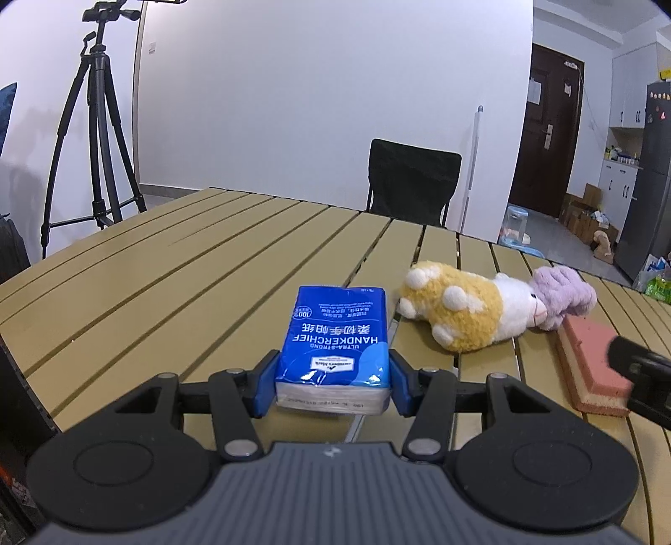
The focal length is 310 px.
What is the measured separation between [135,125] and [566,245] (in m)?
4.076

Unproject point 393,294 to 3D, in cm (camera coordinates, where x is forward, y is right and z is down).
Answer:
(31.4, 5.9, 1.4)

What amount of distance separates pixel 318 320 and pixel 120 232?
41.3 cm

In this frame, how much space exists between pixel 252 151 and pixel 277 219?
5.270ft

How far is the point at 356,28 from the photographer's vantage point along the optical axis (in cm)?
129.3

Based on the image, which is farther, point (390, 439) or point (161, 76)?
point (161, 76)

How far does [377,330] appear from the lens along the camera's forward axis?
150mm

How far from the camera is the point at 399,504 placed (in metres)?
0.043

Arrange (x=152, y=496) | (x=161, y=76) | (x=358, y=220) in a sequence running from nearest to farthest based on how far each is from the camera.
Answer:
(x=152, y=496) → (x=358, y=220) → (x=161, y=76)

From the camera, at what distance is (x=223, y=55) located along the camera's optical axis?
1.582m

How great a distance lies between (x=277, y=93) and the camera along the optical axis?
5.295 feet

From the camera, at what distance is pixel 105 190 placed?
2.485ft

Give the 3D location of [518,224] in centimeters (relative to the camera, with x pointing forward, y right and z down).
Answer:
(151.2, 102.7, -31.1)

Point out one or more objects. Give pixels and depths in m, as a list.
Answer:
- plush toy (461, 310): 0.216 m
- tissue pack (333, 340): 0.146 m

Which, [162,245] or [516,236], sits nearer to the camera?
[162,245]

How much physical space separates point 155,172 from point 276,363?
8.910ft

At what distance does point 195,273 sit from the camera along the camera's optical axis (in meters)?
0.313

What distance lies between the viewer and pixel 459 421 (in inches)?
7.02
